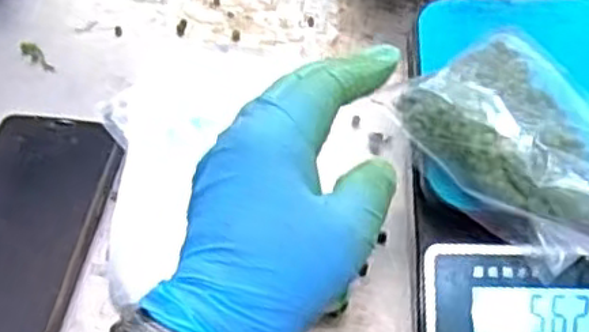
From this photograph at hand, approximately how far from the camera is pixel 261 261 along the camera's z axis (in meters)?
0.305

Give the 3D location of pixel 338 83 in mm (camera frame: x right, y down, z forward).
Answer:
(18, -35, 344)

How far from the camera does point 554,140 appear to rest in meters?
0.379

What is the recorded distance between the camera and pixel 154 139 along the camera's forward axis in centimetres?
47.4

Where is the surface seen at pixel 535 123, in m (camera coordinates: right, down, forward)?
(0.114, -0.020, 0.386)

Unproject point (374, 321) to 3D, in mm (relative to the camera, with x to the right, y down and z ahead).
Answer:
(40, 78, 416)

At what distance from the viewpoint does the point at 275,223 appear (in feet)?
1.011

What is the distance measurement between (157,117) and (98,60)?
71mm

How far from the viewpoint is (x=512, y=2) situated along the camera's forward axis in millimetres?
467

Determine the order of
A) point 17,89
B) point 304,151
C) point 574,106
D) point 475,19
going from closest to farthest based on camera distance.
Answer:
point 304,151, point 574,106, point 475,19, point 17,89

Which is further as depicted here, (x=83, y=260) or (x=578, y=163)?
(x=83, y=260)

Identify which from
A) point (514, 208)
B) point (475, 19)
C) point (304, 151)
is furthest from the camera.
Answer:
point (475, 19)

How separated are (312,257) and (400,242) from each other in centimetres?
14.1

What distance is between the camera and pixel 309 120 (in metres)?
0.325

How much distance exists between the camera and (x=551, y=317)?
0.387 metres

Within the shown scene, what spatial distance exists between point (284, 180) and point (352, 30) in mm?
240

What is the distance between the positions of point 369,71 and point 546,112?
9.7 centimetres

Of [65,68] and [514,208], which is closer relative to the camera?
[514,208]

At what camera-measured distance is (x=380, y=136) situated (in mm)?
482

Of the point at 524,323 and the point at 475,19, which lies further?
the point at 475,19

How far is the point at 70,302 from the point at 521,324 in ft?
0.738

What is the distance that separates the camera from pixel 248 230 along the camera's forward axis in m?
0.309

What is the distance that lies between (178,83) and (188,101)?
0.67 inches
